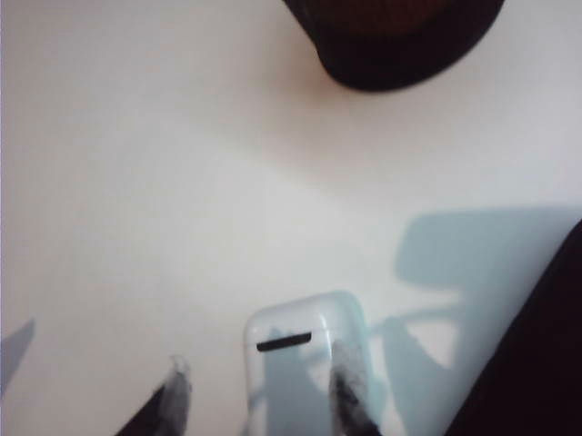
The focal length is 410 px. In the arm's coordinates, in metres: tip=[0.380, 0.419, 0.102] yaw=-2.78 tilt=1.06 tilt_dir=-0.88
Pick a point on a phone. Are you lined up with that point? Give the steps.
Phone: pixel (296, 377)
Where the gripper would land if it went straight down: (332, 385)
Gap right in the image ~ -0.013 m
Gap up in the image ~ 0.002 m
Image right, in the arm's axes = (cos(yaw), sin(yaw)) = (cos(-2.78), sin(-2.78)) = (-0.935, -0.354)
Image up, in the arm's axes = (-sin(yaw), cos(yaw)) = (0.354, -0.935)
Move = gap right * image right + gap up * image up = -0.013 * (-0.935, -0.354) + 0.002 * (0.354, -0.935) = (0.013, 0.003) m
Goal = tip + move = (0.380, 0.419) + (0.013, 0.003) = (0.393, 0.422) m
Length of the move = sqrt(0.013**2 + 0.003**2) = 0.013 m
Lined up (within 0.02 m)? 0.013 < 0.02, so yes
